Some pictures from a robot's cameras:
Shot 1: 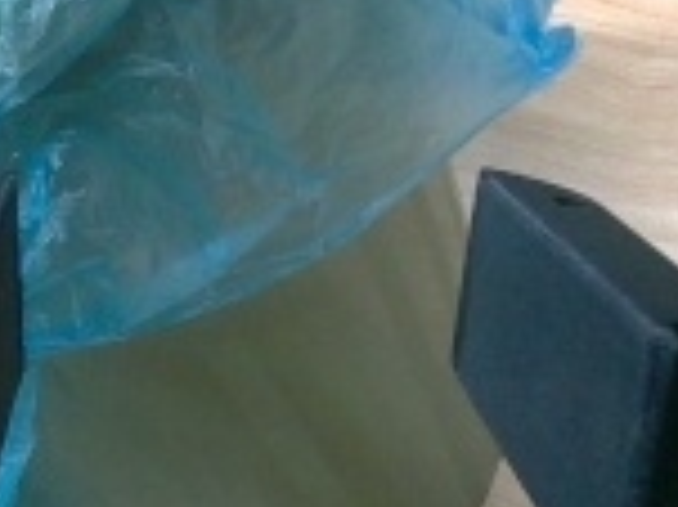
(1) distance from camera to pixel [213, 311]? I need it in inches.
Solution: 7.2 in
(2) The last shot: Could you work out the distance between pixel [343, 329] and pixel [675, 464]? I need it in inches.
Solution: 4.9 in
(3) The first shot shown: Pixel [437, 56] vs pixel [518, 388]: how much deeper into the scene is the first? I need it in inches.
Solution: 3.2 in
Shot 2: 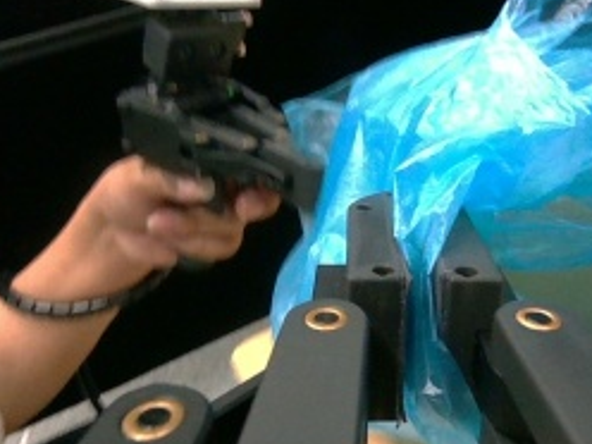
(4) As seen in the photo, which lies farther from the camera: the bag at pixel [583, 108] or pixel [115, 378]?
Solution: pixel [115, 378]
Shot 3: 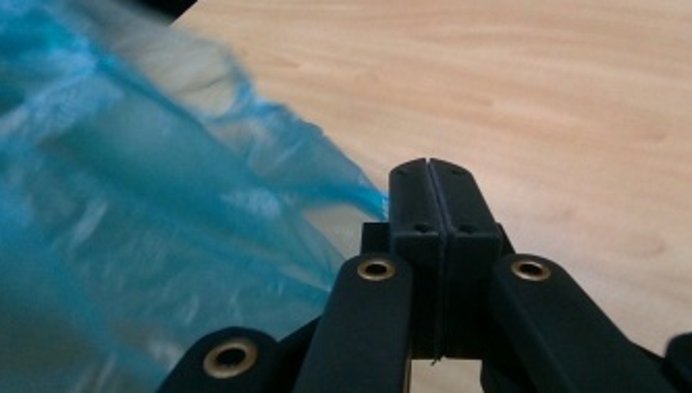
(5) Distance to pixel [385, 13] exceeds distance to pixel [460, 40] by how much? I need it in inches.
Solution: 2.2 in
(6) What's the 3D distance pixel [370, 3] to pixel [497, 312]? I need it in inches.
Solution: 15.1 in
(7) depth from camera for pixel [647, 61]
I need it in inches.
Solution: 9.9 in
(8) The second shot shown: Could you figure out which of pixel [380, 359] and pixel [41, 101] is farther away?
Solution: pixel [41, 101]
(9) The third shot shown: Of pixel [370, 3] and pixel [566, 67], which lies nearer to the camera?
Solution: pixel [566, 67]
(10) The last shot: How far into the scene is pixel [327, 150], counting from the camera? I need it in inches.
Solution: 12.2 in
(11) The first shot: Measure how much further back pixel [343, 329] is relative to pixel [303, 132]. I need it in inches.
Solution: 1.6 in
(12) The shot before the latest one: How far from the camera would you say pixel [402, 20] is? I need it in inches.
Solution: 49.2 in
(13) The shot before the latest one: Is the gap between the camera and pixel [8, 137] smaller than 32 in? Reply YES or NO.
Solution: NO
